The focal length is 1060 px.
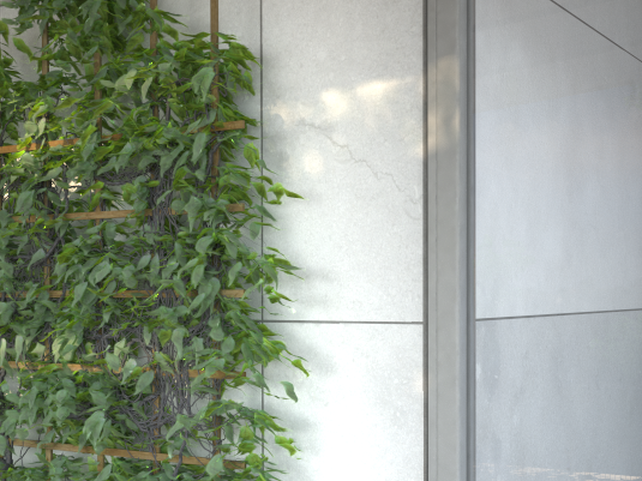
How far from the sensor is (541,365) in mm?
2414

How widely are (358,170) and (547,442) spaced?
2.63 ft

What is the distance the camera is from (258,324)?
8.88 ft

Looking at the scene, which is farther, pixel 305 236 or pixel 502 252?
pixel 305 236

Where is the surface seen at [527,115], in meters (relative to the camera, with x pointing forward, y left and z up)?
(2.46, -0.47, 0.28)

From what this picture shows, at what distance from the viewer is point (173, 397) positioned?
2.75 meters

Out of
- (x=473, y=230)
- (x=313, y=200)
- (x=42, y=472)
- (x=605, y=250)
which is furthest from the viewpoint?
(x=42, y=472)

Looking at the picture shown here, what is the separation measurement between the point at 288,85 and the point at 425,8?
1.36ft

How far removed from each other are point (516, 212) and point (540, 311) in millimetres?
233

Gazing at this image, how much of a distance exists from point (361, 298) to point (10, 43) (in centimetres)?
147

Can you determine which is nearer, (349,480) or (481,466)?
(481,466)

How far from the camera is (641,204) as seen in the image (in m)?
2.32

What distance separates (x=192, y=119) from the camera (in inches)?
109

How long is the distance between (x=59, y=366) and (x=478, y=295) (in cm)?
118

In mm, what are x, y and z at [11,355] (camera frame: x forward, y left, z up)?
(3134, 922, -343)

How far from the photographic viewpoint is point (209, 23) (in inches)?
115

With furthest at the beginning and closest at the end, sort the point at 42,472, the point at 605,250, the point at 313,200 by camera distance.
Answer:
the point at 42,472
the point at 313,200
the point at 605,250

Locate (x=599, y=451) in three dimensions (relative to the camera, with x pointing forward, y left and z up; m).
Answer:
(2.34, -0.61, -0.47)

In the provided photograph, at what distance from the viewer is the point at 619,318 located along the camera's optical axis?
7.64 ft

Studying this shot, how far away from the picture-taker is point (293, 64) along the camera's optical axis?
2.77 m

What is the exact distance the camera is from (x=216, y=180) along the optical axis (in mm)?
2690

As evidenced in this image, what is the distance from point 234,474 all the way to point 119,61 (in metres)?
1.11

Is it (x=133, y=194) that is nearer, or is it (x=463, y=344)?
(x=463, y=344)
